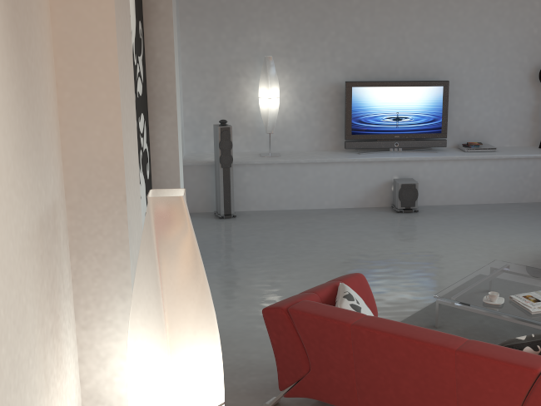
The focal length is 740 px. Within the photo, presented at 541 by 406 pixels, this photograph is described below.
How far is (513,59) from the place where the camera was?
9.64 metres

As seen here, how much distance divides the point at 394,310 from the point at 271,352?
1.23 meters

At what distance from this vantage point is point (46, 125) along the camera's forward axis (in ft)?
7.55

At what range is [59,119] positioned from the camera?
247cm

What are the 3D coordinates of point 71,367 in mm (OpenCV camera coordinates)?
(-671, 555, 2557)

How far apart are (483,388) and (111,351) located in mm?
1856

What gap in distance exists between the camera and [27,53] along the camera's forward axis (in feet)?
6.93

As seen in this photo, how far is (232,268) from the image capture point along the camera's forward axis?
7.14 m

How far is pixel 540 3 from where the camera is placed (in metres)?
9.49

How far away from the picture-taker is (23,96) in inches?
81.0

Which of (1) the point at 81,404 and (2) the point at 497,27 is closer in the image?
(1) the point at 81,404

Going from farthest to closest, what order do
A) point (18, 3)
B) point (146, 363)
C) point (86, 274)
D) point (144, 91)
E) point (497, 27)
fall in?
point (497, 27), point (144, 91), point (86, 274), point (146, 363), point (18, 3)

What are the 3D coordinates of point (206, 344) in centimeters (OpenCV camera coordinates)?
(-20, 45, 239)

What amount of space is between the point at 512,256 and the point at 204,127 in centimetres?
429

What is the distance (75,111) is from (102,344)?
825 mm

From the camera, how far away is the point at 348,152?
957 cm

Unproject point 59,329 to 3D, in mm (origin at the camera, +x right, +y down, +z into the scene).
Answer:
(-667, 400, 2402)

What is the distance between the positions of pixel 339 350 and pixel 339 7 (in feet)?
20.6

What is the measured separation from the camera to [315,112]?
965cm

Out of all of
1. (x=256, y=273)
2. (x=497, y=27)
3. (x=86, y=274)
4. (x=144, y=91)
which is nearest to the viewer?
(x=86, y=274)

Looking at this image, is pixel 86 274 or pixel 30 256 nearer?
pixel 30 256

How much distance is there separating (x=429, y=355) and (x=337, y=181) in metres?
5.70
